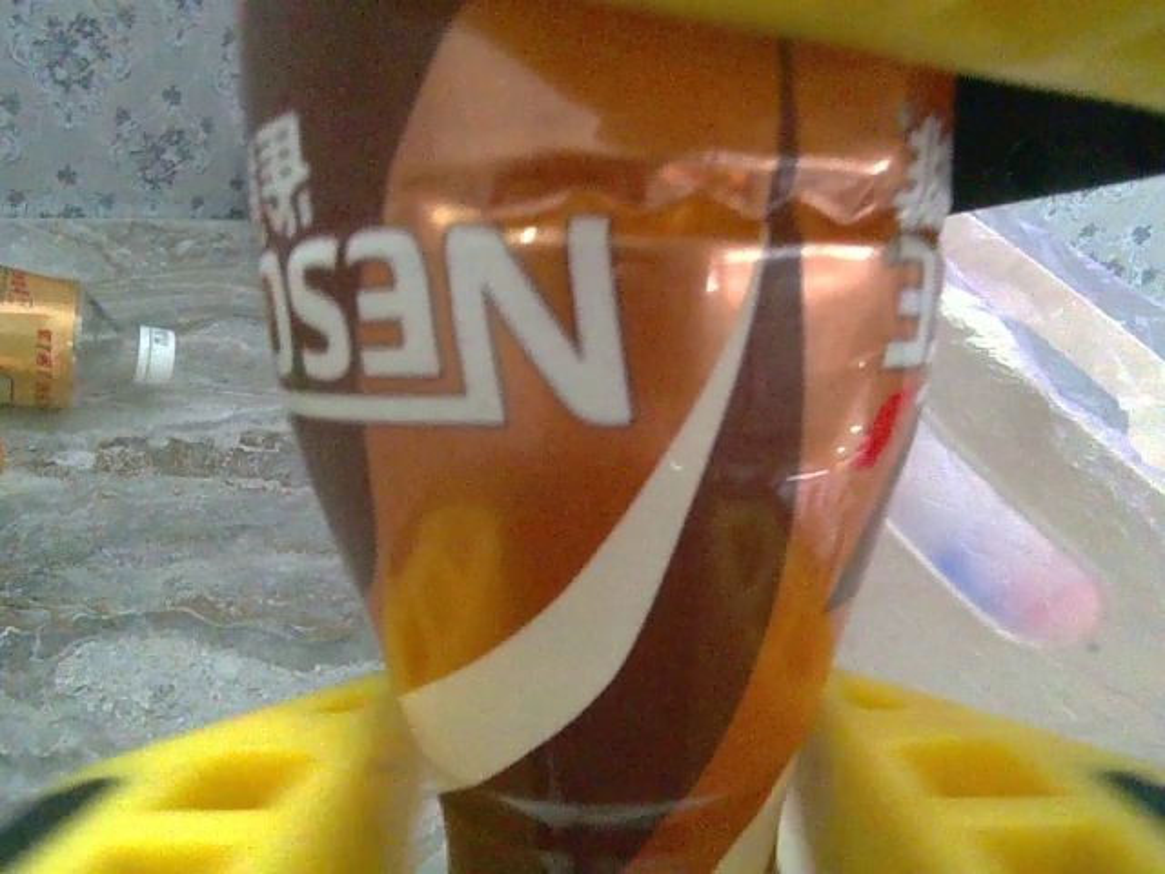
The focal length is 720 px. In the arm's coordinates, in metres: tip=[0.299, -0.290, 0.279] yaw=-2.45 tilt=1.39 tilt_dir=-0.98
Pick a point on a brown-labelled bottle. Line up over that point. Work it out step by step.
Brown-labelled bottle: at (601, 457)
Going straight down, the gripper lands at: (601, 706)
Gap right in the image ~ -0.024 m
Gap up in the image ~ -0.010 m (as if seen from straight overhead; perspective puts the point's pixel above the landing spot)
Image right, in the arm's axes = (cos(yaw), sin(yaw)) = (cos(-2.45), sin(-2.45)) = (-0.770, -0.638)
Image up, in the arm's axes = (-sin(yaw), cos(yaw)) = (0.638, -0.770)
Move = gap right * image right + gap up * image up = -0.024 * (-0.770, -0.638) + (-0.010) * (0.638, -0.770) = (0.012, 0.023) m
New position = tip + move = (0.299, -0.290) + (0.012, 0.023) = (0.311, -0.267) m
Length of the move = sqrt(0.012**2 + 0.023**2) = 0.026 m
Lined up to begin with (within 0.02 m)? 0.026 >= 0.02, so no
